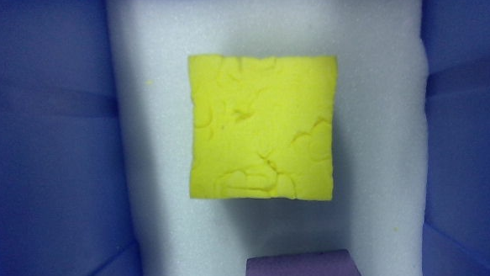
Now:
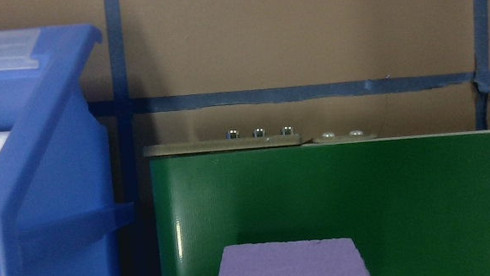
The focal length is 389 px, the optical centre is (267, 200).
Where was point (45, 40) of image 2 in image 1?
out of view
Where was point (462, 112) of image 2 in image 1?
out of view
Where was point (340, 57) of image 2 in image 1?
out of view
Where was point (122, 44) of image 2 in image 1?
out of view
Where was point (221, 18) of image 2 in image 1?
out of view
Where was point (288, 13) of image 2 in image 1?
out of view
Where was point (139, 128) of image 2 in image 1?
out of view
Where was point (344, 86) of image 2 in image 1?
out of view
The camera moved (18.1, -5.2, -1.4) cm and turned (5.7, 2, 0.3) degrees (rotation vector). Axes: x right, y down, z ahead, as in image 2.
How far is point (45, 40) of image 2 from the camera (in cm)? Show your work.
Same point in image 1: out of view, so can't triangulate
Depth by eye ≈ 19.9 cm
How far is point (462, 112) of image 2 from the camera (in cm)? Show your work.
Same point in image 1: out of view, so can't triangulate
Depth by eye ≈ 26.3 cm
